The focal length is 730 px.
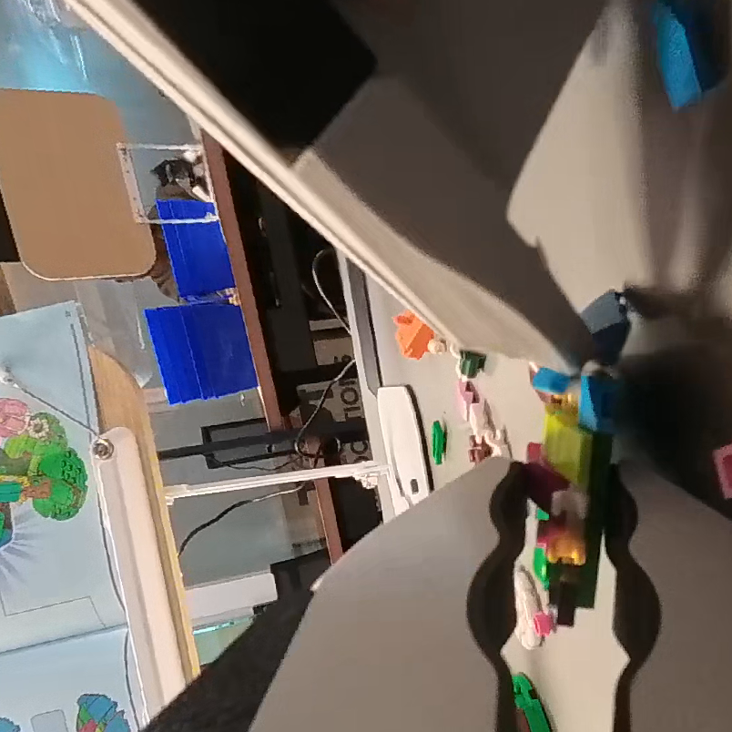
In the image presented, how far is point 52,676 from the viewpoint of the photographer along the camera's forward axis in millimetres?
443

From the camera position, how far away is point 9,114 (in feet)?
5.611

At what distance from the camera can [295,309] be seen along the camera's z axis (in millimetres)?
1805

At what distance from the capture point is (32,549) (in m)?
0.468

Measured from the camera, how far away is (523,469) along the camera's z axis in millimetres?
125

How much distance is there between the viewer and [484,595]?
0.092 m

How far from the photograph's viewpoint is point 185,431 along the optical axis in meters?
3.814

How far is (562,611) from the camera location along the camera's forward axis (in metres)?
0.117
